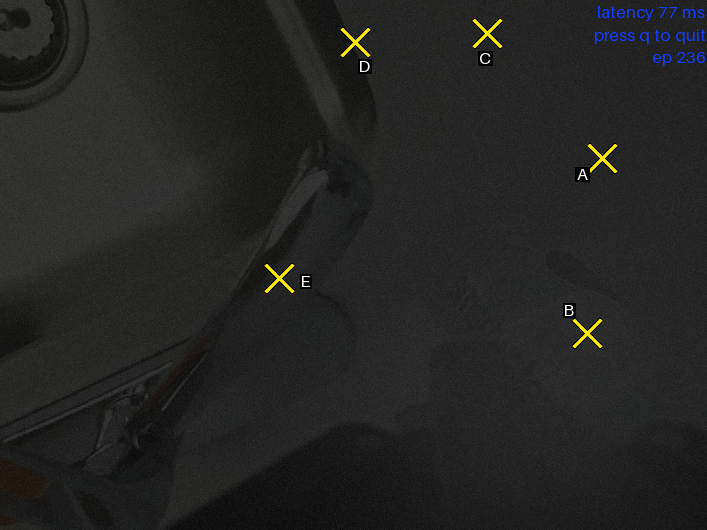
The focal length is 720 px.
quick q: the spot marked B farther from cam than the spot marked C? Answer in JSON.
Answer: {"estimate": false}
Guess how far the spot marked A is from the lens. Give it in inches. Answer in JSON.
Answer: {"estimate_in": 15.3}
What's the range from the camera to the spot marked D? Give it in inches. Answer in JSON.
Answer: {"estimate_in": 13.9}
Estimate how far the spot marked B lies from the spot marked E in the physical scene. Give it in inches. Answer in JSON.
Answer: {"estimate_in": 4.8}
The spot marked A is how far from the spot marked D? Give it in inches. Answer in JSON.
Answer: {"estimate_in": 5.7}
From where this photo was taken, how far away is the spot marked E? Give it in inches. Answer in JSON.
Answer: {"estimate_in": 9.5}
